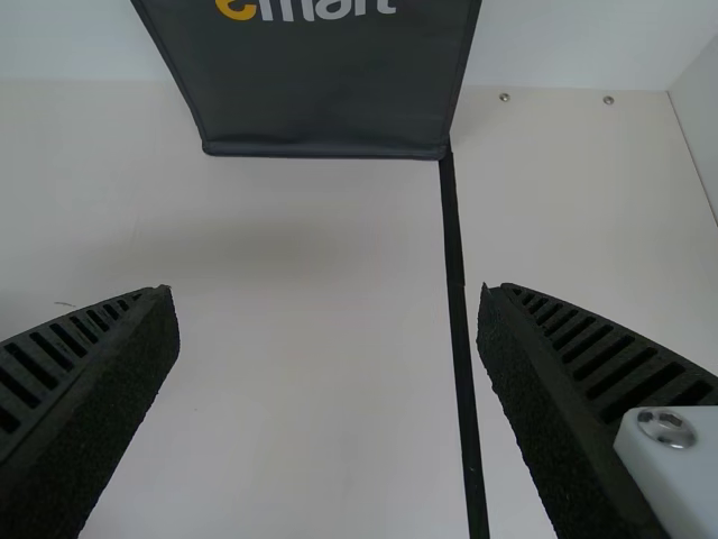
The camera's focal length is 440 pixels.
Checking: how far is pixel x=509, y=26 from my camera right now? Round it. 51 centimetres
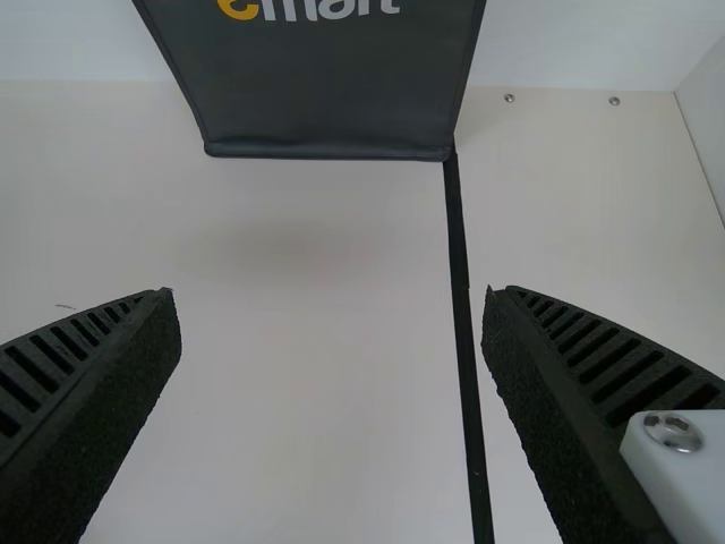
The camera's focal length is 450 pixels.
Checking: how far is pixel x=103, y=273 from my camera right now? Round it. 47 centimetres
